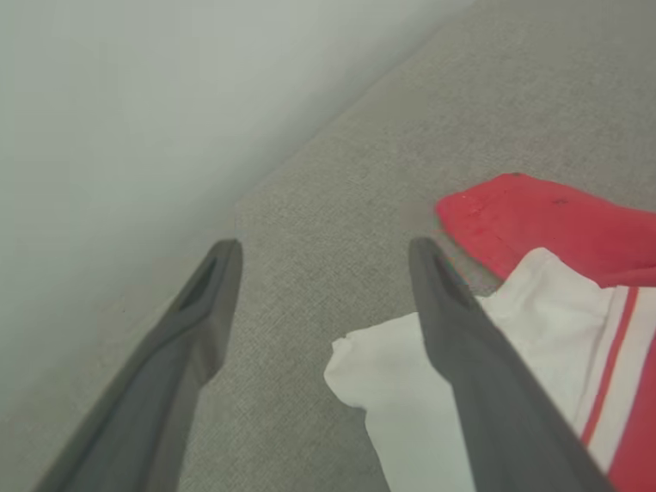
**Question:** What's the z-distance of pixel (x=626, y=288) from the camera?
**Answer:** Roughly 22.6 cm.

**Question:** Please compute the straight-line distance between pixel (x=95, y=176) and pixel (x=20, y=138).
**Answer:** Estimated: 6.2 cm.

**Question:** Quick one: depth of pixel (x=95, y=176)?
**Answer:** Maybe 35.2 cm.

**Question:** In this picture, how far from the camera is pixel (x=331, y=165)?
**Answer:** 33.4 cm, roughly.

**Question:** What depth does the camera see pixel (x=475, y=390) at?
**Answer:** Estimated at 6.9 cm.

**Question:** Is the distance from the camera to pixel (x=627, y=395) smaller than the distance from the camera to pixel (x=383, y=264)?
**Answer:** Yes

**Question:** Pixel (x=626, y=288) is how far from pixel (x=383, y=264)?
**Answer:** Around 13.7 cm, point to point.

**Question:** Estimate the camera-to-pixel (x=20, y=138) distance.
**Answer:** I'd estimate 30.0 cm.

